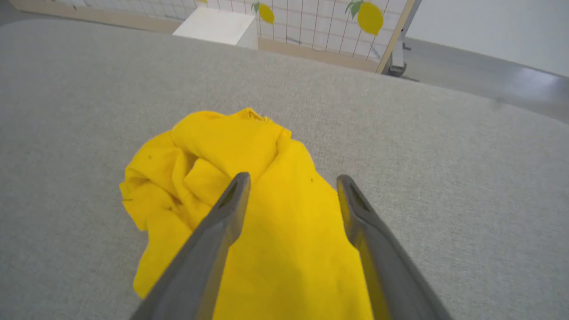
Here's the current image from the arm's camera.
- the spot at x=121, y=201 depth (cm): 18.9
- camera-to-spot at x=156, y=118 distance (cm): 23.6
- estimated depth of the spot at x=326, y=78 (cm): 28.6
